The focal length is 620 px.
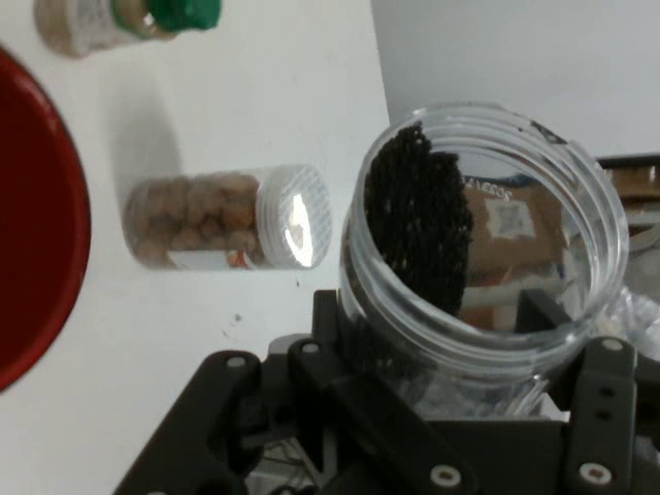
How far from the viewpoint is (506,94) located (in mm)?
962

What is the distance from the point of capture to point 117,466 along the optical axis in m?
0.393

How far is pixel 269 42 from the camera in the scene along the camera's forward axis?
1.828ft

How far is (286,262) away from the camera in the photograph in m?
0.364

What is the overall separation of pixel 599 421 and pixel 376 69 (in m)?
0.706

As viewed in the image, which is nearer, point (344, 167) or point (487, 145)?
point (487, 145)

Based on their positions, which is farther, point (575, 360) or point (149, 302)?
point (149, 302)

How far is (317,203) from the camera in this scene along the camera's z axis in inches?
15.11

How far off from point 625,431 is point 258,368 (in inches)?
2.90

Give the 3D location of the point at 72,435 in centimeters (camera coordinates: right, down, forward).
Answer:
(-15.0, 11.0, 36.6)

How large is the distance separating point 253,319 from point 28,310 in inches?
9.94

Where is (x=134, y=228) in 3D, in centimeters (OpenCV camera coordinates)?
(-12.5, -1.2, 39.9)

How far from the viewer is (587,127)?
93.7 centimetres

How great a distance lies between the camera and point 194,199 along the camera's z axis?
381 millimetres

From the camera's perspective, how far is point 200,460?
0.339 feet

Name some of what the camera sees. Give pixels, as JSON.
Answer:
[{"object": "jar", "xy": [486, 236]}]

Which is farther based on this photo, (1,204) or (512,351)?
(1,204)
